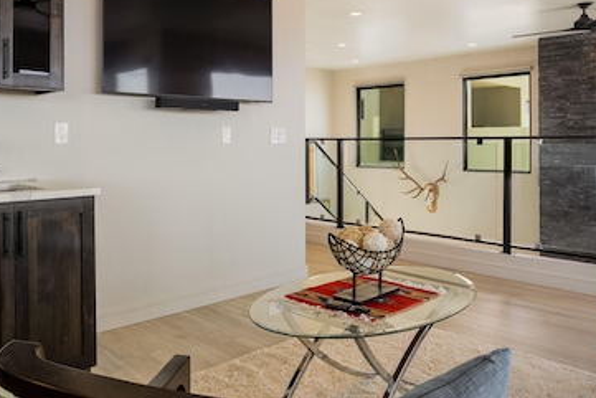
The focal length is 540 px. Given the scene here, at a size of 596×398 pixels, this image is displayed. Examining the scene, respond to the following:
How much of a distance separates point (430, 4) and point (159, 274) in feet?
14.9

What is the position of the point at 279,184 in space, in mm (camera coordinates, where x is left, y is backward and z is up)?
(154, -4228, 120)

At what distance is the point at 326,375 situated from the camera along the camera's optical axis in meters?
2.71

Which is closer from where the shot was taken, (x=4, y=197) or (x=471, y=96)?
(x=4, y=197)

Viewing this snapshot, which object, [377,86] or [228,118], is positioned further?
[377,86]

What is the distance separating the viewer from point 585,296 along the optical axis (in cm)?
449

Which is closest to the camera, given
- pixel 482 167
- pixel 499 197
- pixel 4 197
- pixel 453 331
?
pixel 4 197

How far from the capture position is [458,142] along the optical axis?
7600 mm

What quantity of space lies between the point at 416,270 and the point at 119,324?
5.79 ft

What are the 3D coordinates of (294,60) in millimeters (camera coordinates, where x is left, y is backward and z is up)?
(35, -4244, 1096)

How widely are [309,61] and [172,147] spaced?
7313 mm

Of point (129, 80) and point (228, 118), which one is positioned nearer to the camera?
point (129, 80)

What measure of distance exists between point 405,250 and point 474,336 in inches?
81.0

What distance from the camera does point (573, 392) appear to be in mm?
2732

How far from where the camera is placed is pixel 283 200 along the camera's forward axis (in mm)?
4266

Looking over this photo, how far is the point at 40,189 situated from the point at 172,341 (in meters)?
1.21

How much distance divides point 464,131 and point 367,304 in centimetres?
818

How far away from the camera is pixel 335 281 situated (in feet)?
7.97

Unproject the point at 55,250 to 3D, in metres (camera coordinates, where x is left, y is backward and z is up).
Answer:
(1.08, -2.31, -0.23)

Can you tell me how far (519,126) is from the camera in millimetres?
9223

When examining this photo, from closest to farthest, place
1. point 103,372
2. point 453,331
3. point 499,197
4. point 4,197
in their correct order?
point 4,197 → point 103,372 → point 453,331 → point 499,197

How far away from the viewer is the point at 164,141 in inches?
133

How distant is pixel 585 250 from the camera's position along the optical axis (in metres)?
5.02
